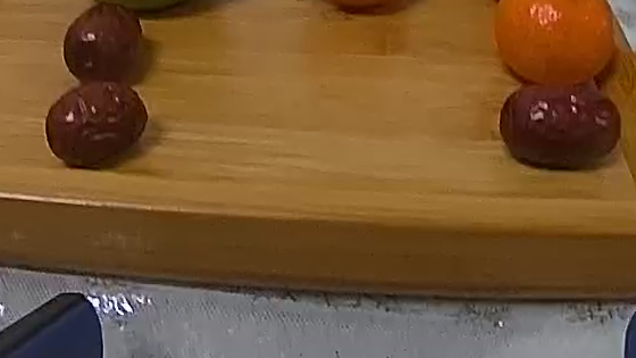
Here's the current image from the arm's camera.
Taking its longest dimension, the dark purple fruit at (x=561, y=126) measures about 32 millimetres.
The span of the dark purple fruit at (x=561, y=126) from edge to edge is 21 millimetres.
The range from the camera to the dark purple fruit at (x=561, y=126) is 210 millimetres.
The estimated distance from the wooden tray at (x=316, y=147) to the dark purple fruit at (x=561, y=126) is 64 millimetres.
